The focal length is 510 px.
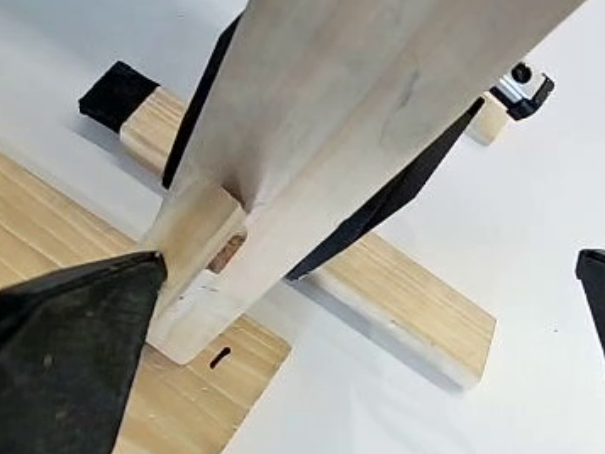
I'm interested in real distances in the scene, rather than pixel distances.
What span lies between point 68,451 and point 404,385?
17.9 centimetres

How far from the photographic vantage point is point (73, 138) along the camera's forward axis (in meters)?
0.252

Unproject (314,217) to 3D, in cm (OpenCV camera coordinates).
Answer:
(0.3, -0.2, 12.3)

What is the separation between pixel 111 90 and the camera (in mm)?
250

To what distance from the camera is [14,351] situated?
67mm

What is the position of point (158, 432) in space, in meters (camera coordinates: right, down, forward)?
(-0.052, 0.076, 0.196)

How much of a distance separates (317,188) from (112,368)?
0.053m

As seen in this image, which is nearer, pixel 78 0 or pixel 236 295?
pixel 236 295

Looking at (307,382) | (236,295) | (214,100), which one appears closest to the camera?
(214,100)

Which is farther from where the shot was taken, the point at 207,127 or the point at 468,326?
the point at 468,326

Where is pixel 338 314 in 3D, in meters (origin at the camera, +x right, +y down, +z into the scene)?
(0.017, 0.041, 0.239)

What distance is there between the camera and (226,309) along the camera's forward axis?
0.170 m

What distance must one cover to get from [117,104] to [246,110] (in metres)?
0.158

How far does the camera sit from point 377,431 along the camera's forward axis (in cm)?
22.2

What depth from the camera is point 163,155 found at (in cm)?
23.9

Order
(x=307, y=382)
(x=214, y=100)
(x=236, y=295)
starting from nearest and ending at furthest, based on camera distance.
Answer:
(x=214, y=100) → (x=236, y=295) → (x=307, y=382)

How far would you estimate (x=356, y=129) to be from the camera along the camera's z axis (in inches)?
3.78

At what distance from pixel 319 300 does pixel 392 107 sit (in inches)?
6.36

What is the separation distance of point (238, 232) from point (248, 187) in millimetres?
16

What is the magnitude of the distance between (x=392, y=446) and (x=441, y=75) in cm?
18.5

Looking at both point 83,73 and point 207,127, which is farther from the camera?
point 83,73

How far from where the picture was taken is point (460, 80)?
0.080 meters

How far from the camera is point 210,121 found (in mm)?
120
